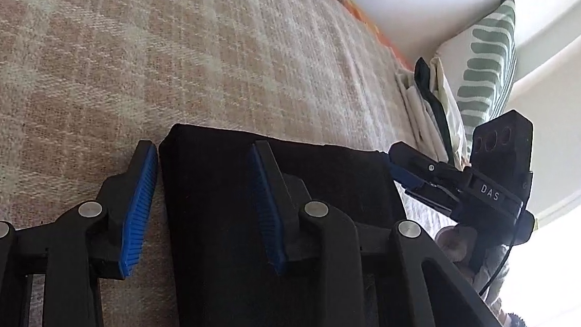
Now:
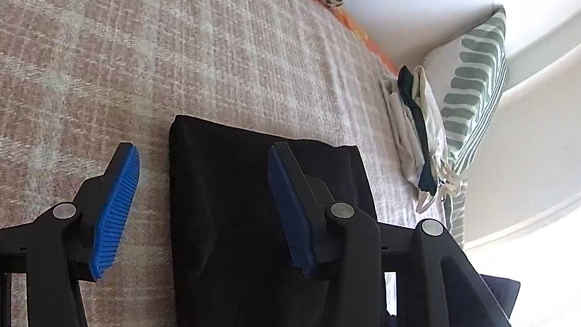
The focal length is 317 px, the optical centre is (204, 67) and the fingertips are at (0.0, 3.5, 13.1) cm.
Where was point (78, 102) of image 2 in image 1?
[46, 103]
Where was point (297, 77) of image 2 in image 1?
[314, 71]
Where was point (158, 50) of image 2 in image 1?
[152, 39]
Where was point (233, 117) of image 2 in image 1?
[246, 119]
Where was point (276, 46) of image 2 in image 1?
[289, 37]
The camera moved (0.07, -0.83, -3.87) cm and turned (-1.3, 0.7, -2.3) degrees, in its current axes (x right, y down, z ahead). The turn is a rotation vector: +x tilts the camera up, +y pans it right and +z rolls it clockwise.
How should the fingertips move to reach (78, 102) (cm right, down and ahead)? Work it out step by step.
Match in image 1: (46, 103)
Lens distortion: too large to triangulate
Estimated depth ≈ 14.7 cm
Right of the camera ≈ -6.2 cm
Down from the camera ≈ 1.7 cm
From the fingertips = (right, down, depth) - fingertips = (-6.2, 1.7, 14.7) - (0.0, 3.5, 13.1) = (-6.2, -1.8, 1.6) cm
Between the fingers? no
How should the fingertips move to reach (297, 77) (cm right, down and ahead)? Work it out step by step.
Match in image 1: (314, 71)
Lens distortion: too large to triangulate
Estimated depth ≈ 30.0 cm
Right of the camera ≈ 9.1 cm
Down from the camera ≈ 1.0 cm
From the fingertips = (right, down, depth) - fingertips = (9.1, 1.0, 30.0) - (0.0, 3.5, 13.1) = (9.1, -2.5, 16.9) cm
Between the fingers? no
